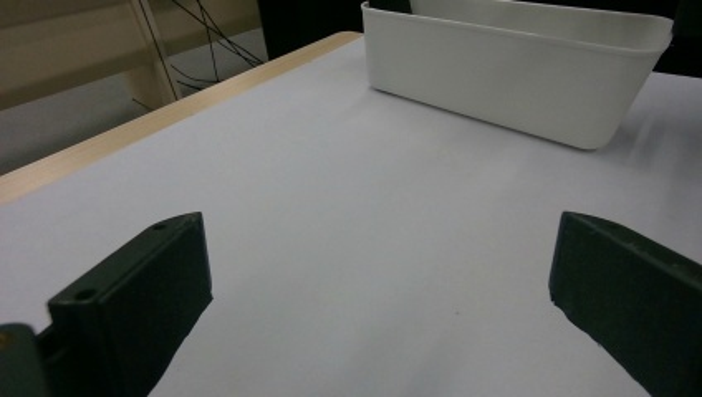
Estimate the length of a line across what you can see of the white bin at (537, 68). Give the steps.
True size ≈ 26.2 cm
Opposite edges: (366, 56), (641, 84)
Apparent size = √((641 - 366)² + (84 - 56)²) = 276 px
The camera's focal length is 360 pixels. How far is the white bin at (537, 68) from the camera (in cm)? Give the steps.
Depth = focal length × true size / apparent size = 360 × 26.2 / 276 = 34.2 cm
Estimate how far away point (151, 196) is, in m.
0.308
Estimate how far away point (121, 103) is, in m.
1.916
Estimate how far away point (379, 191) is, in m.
0.305
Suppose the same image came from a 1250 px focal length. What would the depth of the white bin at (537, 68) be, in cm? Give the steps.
Depth = focal length × true size / apparent size = 1250 × 26.2 / 276 = 118.7 cm
